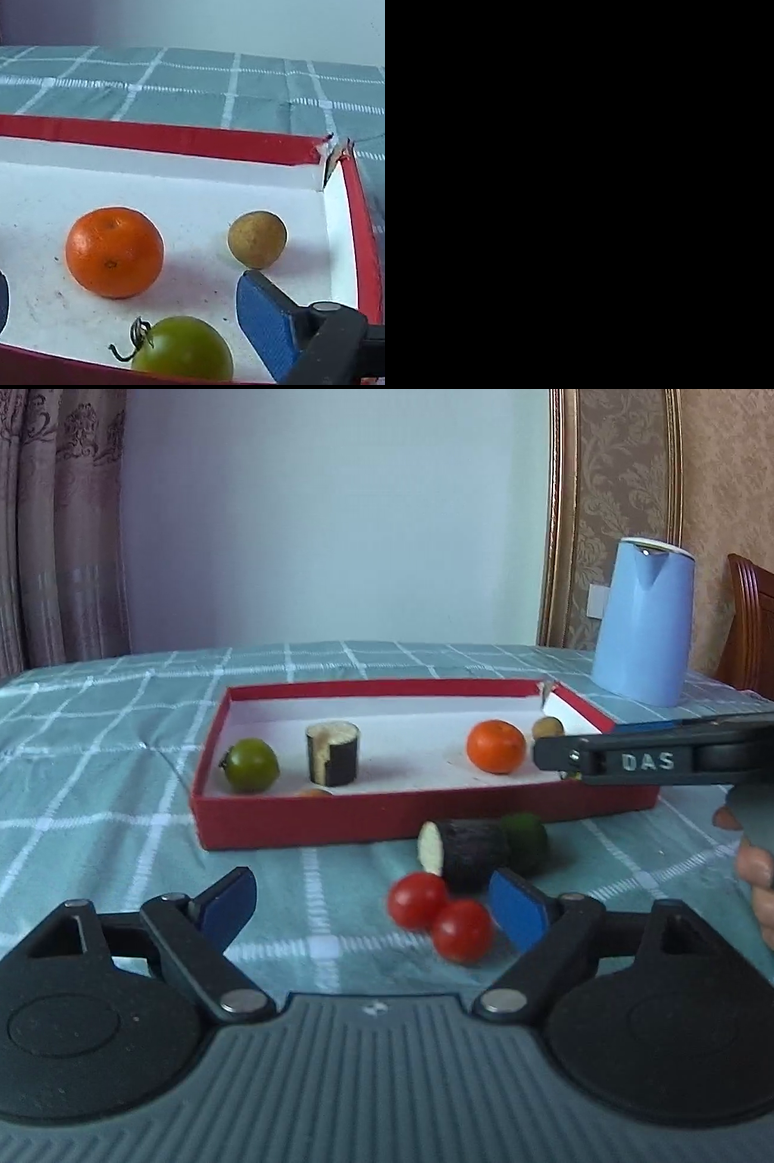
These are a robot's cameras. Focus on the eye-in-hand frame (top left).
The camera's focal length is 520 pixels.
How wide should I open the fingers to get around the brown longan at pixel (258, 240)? roughly 2.9 centimeters
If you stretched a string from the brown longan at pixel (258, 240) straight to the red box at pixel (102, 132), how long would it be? roughly 14.0 centimeters
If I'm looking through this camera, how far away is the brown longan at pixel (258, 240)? roughly 24.1 centimeters
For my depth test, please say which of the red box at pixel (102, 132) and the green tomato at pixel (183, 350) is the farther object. the red box
